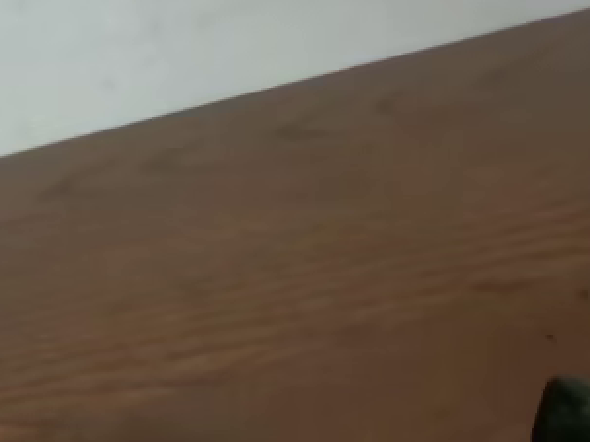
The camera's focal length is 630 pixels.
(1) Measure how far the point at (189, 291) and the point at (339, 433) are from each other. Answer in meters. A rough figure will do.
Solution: About 0.14 metres.
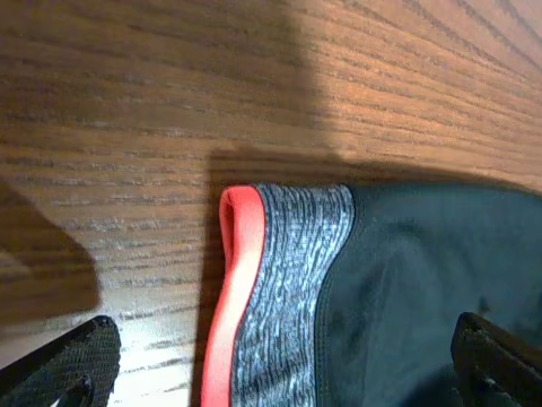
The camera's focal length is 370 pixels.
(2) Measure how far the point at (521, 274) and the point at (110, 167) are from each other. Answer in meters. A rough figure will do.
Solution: About 0.29 metres.
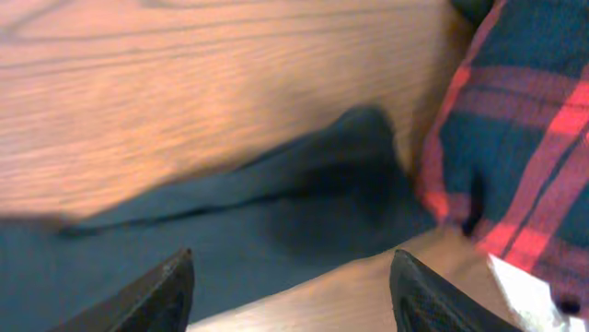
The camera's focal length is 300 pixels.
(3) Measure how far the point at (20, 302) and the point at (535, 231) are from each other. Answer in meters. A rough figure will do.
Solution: About 0.32 metres.
